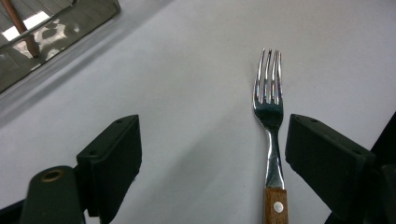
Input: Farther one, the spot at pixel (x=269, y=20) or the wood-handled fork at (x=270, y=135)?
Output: That would be the spot at pixel (x=269, y=20).
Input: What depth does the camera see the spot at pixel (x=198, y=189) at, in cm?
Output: Its depth is about 13.6 cm.
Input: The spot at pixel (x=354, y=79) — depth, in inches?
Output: Close to 6.9 in.
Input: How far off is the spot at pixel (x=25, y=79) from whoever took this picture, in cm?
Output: Its depth is about 16.2 cm.
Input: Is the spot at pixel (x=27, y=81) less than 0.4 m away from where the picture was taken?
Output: Yes
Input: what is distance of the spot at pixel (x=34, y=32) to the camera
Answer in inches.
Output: 5.7 in from the camera.
